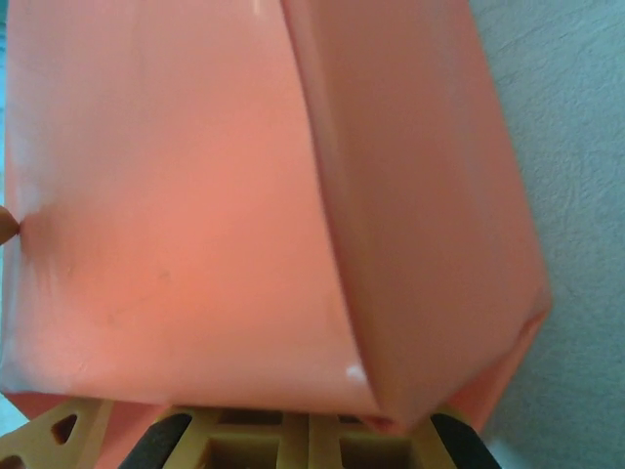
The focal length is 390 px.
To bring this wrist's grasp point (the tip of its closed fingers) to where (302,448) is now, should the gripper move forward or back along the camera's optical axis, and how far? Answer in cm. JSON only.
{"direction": "back", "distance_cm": 3.8}

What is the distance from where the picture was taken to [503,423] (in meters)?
0.086

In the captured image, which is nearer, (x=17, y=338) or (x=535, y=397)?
(x=535, y=397)

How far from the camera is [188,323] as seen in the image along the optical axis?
0.200ft

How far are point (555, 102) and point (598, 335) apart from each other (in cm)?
4.9

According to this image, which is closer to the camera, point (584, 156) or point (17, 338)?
point (584, 156)

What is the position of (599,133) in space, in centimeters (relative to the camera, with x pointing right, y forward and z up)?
(5.9, 7.7, 2.0)

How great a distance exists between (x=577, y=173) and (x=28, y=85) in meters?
0.160

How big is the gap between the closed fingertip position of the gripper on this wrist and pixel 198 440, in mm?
40

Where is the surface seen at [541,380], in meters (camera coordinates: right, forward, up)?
(0.050, 0.082, -0.032)

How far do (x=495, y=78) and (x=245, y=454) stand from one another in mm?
96

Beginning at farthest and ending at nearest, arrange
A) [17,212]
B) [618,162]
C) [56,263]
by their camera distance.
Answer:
[17,212] > [56,263] > [618,162]

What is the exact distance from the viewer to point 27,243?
0.114 metres

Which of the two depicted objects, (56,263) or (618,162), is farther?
(56,263)

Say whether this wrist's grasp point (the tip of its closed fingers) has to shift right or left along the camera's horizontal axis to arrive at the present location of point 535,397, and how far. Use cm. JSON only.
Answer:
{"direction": "right", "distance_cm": 4.8}

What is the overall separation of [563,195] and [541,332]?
30mm

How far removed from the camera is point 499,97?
9.1cm

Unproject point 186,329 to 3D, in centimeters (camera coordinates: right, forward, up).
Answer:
(-2.0, 6.1, -1.6)

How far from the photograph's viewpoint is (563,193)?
0.265 feet

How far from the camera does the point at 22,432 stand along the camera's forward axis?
0.084 meters

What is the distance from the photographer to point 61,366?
0.295ft

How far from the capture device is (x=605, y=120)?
0.251ft

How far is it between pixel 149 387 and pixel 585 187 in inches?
3.65

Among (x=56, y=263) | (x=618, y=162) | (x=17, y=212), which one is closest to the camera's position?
(x=618, y=162)

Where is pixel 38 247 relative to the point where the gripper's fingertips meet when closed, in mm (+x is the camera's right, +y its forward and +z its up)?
(-77, 14, 30)

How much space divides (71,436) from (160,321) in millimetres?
49

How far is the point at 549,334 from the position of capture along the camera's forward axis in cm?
8.1
